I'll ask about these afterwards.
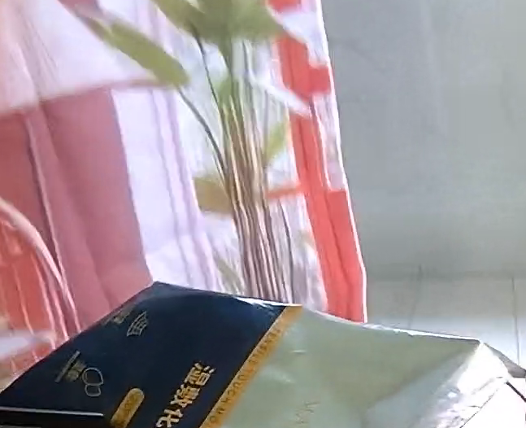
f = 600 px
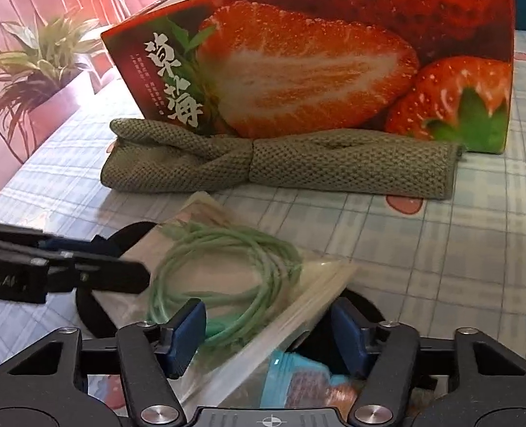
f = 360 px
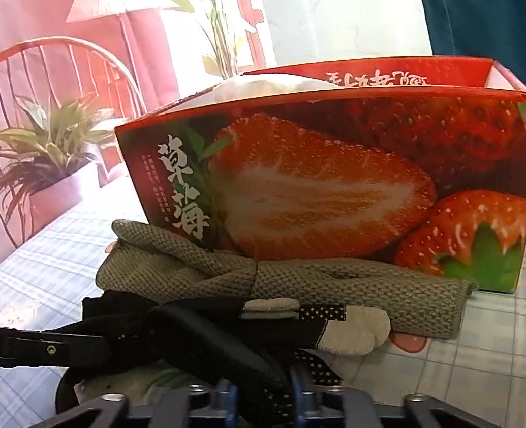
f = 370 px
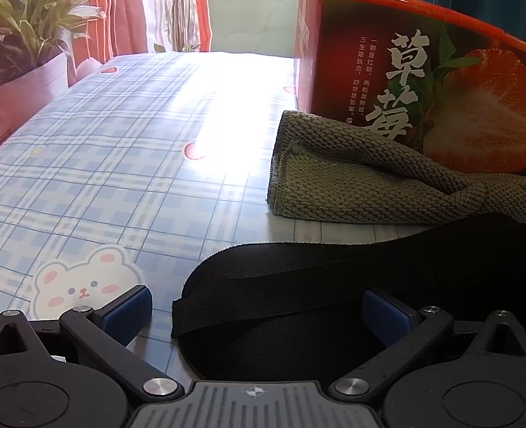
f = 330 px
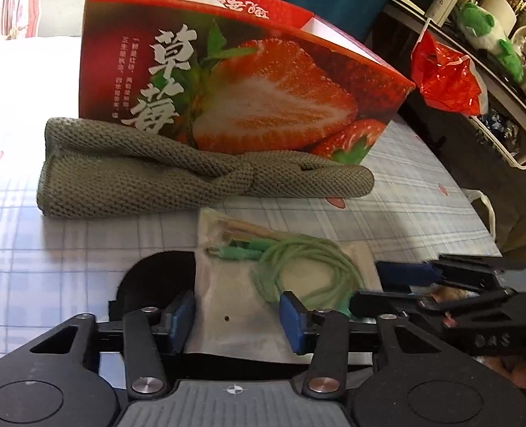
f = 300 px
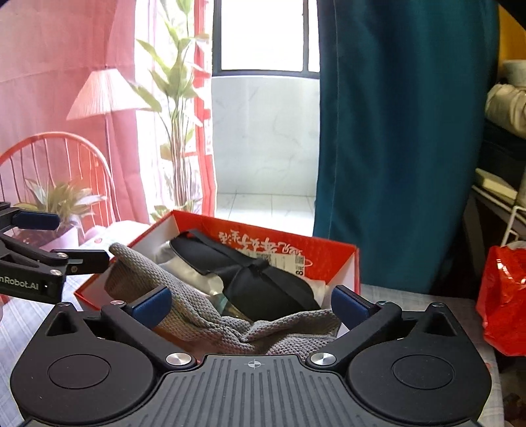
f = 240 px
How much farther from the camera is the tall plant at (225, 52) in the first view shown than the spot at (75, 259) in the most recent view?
0.623 metres
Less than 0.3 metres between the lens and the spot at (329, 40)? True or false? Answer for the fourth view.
True
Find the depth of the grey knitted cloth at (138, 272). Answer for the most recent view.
About 0.247 metres
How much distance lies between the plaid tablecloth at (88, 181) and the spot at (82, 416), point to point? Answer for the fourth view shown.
About 0.210 metres
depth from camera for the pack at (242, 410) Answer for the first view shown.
About 0.172 metres
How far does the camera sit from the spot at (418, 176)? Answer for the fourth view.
About 0.202 metres
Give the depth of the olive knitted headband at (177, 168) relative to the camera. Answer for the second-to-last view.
About 0.208 metres
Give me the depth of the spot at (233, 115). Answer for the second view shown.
About 0.282 metres
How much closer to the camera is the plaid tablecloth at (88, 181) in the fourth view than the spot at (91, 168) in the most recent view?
0.301 metres
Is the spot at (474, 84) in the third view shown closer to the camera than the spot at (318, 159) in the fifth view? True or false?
False
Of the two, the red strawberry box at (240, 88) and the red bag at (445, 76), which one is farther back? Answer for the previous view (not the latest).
The red bag
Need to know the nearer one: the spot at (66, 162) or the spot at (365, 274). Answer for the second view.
The spot at (365, 274)
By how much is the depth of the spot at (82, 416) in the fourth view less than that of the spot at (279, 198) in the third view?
0.214 metres
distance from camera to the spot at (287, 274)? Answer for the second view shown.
About 0.189 metres
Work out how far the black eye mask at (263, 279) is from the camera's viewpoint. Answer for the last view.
About 0.312 metres
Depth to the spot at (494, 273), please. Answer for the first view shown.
About 1.891 metres
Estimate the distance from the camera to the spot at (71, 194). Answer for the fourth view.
About 0.209 metres
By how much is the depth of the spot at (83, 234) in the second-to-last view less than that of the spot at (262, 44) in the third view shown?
0.852 metres
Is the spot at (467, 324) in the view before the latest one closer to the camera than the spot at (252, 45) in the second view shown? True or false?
True
